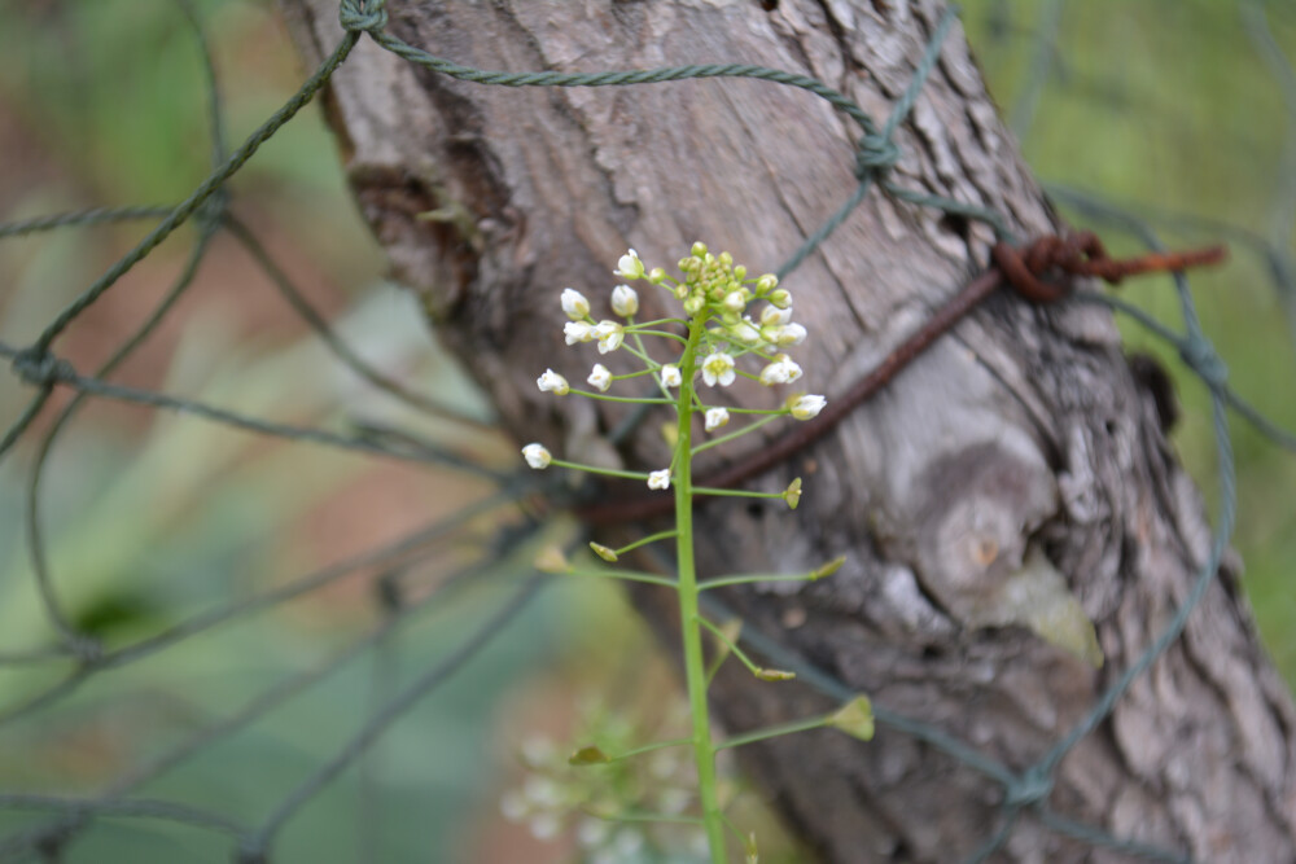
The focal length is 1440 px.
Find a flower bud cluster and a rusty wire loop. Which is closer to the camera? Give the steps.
Flower bud cluster: pixel (718, 330), depth: about 13.6 cm
Rusty wire loop: pixel (1007, 267), depth: about 16.7 cm
Compare the depths: 13.6 < 16.7
Closer: flower bud cluster
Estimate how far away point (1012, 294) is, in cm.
17.2
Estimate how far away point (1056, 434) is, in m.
0.169
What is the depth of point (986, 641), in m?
0.174
